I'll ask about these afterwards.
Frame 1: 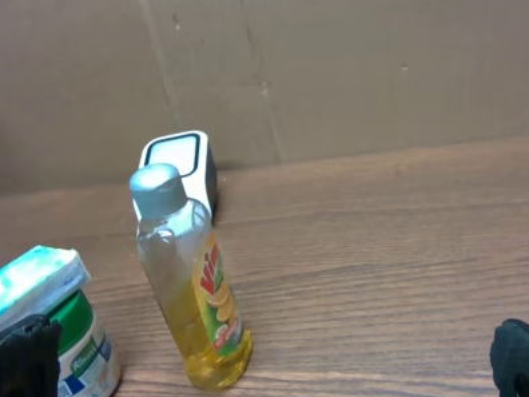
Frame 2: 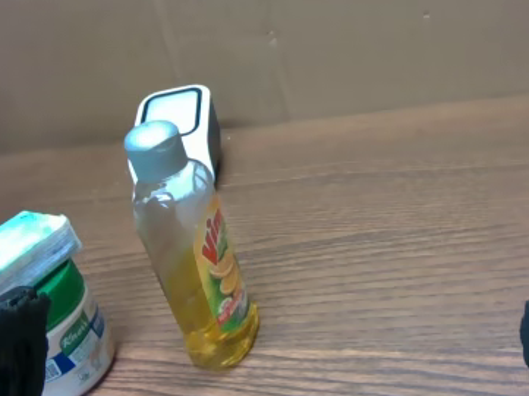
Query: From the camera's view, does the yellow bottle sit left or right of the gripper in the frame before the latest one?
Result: left
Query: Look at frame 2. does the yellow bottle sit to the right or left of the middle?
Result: left
